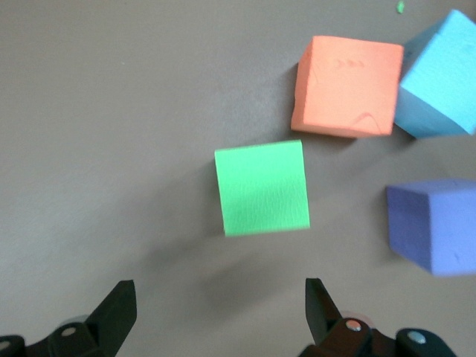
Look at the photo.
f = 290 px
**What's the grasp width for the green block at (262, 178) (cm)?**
About 5.9 cm.

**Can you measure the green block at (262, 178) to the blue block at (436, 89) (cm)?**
About 13.4 cm.

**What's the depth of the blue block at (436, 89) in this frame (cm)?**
About 19.5 cm.

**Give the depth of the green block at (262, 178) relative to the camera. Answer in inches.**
About 7.8 in.

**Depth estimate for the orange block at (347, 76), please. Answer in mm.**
About 197 mm.

